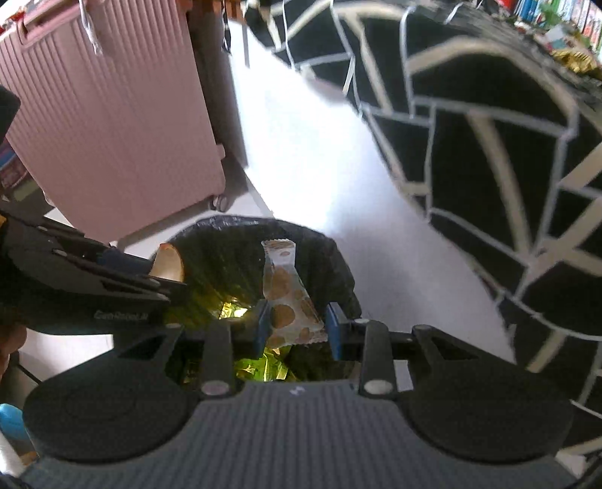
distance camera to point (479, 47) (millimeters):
102
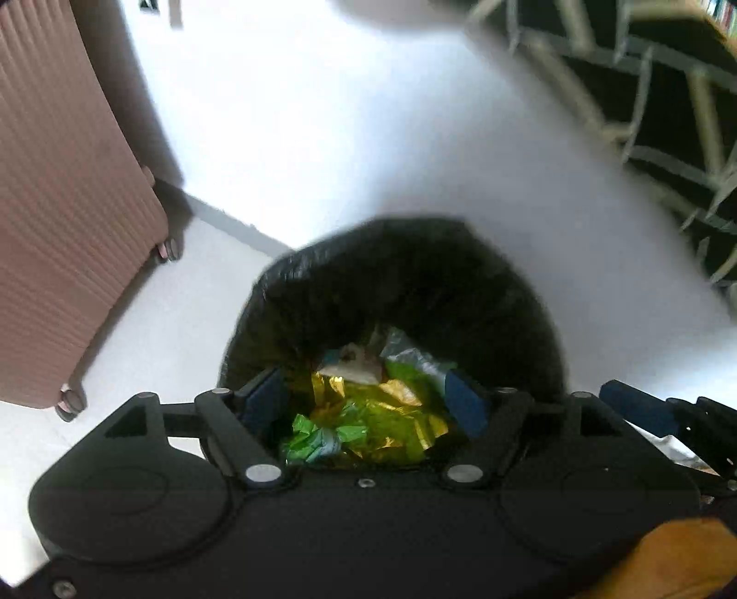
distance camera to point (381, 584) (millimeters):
35
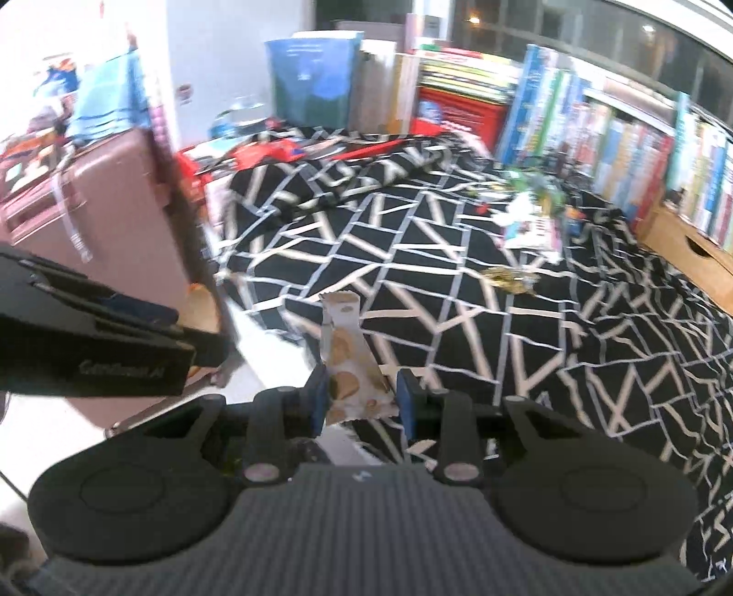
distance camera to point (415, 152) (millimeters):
568
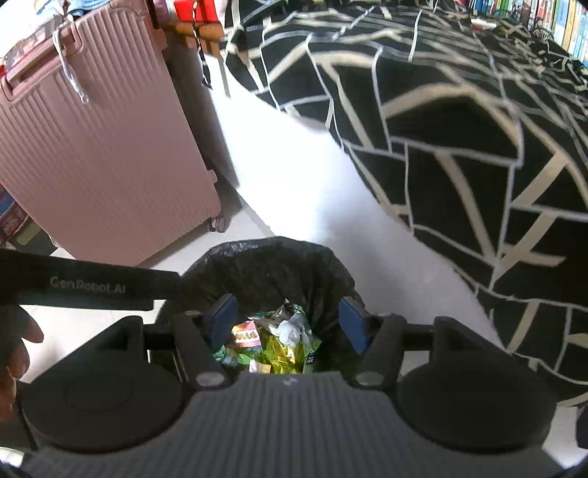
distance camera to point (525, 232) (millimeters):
127
